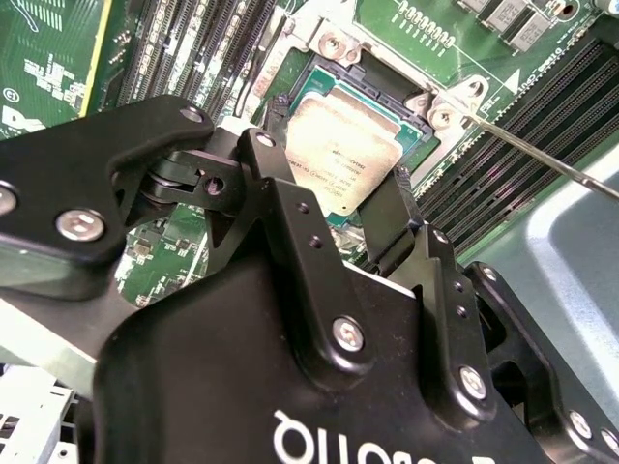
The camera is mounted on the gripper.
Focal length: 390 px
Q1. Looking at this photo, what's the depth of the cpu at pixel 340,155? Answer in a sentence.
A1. The distance between the camera and the cpu at pixel 340,155 comes out to 14.1 centimeters.

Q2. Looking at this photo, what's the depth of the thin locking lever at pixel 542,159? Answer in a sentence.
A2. The distance between the camera and the thin locking lever at pixel 542,159 comes out to 10.6 centimeters.

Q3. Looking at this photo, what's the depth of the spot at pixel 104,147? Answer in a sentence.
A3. The distance between the camera and the spot at pixel 104,147 comes out to 7.9 centimeters.

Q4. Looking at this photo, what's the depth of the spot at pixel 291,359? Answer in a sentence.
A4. The distance between the camera and the spot at pixel 291,359 comes out to 6.6 centimeters.

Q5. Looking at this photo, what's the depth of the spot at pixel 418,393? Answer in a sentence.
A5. The distance between the camera and the spot at pixel 418,393 comes out to 7.4 centimeters.

